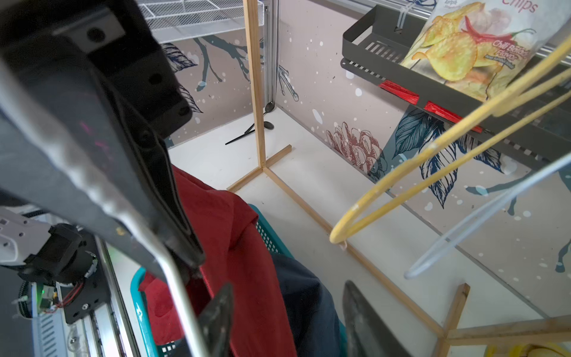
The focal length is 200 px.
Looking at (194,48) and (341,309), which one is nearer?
(341,309)

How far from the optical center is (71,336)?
0.388 m

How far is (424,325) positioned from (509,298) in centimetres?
24.5

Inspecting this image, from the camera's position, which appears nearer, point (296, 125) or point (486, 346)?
point (486, 346)

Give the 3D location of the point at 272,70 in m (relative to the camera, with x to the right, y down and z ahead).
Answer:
(-0.058, -0.423, 0.860)

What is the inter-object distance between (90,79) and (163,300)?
347mm

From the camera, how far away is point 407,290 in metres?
0.480

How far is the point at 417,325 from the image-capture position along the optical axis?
43.8 centimetres

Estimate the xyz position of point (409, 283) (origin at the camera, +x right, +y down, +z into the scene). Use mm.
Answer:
(301, 244, 490)

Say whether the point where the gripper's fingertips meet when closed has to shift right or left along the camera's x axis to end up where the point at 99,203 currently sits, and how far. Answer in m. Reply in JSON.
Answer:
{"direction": "left", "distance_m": 0.063}

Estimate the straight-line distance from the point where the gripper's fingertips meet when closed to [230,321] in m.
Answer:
0.027

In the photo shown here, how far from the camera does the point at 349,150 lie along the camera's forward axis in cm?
75.0

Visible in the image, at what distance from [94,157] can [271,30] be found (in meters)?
0.848

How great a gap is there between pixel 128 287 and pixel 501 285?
35.45 inches

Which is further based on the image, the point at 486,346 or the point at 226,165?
the point at 226,165

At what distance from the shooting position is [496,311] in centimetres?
46.6

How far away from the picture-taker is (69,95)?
0.066 m

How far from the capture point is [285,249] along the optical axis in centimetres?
41.6

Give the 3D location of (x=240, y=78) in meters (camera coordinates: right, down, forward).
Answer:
(-0.183, -0.365, 0.804)

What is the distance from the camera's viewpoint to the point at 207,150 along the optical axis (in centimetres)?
70.9

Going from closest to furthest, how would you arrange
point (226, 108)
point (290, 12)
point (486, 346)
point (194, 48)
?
point (486, 346)
point (194, 48)
point (290, 12)
point (226, 108)

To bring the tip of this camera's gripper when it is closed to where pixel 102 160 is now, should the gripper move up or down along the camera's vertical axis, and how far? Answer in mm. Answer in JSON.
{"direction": "up", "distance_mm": 56}

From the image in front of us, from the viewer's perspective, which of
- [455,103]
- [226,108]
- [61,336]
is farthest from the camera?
[226,108]

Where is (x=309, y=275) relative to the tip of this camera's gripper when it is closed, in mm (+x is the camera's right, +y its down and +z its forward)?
(44, 123, 283)

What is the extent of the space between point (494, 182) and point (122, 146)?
686 millimetres

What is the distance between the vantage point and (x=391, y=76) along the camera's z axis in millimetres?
374

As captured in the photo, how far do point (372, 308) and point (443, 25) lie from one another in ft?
1.428
